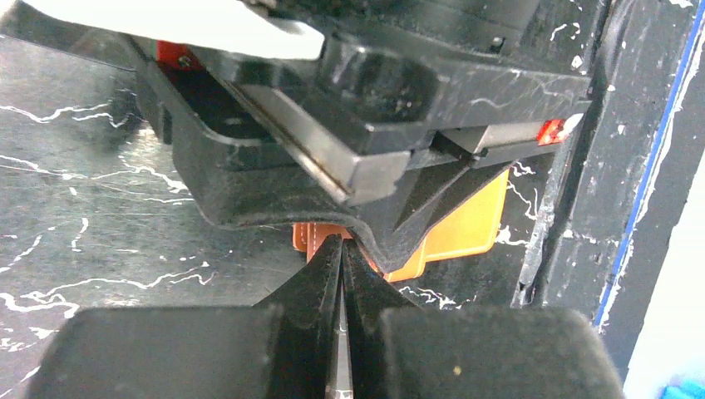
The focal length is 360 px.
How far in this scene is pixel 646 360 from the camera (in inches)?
12.07

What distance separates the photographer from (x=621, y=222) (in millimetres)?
257

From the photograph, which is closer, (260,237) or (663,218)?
(260,237)

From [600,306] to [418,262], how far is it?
0.625ft

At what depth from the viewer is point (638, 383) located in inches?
12.21

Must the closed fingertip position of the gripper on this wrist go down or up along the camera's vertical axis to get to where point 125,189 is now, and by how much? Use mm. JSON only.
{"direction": "up", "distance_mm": 23}

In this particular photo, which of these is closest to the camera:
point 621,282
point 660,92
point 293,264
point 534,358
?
point 534,358

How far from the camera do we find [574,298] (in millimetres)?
258

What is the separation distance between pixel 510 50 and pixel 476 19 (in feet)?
0.045

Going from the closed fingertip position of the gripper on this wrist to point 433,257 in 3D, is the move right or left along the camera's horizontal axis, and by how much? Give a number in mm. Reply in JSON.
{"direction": "right", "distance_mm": 46}

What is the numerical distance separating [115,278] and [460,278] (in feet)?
0.566

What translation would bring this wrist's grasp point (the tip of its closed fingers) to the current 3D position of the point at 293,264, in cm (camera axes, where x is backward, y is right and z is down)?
(-1.8, -2.2, 1.1)

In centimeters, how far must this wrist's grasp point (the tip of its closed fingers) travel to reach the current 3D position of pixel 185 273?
6.6

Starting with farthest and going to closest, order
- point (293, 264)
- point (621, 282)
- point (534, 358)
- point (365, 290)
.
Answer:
point (621, 282) > point (293, 264) > point (365, 290) > point (534, 358)

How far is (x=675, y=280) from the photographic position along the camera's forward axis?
0.297 m

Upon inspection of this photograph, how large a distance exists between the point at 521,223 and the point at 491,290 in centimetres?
4.5

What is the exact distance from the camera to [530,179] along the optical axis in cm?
21.3

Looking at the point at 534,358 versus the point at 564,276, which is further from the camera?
the point at 564,276

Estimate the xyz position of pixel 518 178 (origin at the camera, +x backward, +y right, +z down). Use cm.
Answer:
(-20.9, 10.1, -1.4)

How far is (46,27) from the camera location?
118 mm

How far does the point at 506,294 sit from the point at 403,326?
221 mm

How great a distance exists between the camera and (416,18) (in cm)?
5.9

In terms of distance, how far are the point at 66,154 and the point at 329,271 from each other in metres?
0.105

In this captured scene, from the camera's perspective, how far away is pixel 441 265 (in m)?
0.201

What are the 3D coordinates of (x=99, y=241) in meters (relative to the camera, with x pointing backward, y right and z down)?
(-0.136, -0.094, 0.015)

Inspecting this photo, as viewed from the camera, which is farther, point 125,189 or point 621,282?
point 621,282

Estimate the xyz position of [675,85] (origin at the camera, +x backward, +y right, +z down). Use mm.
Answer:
(-246, 228, -81)
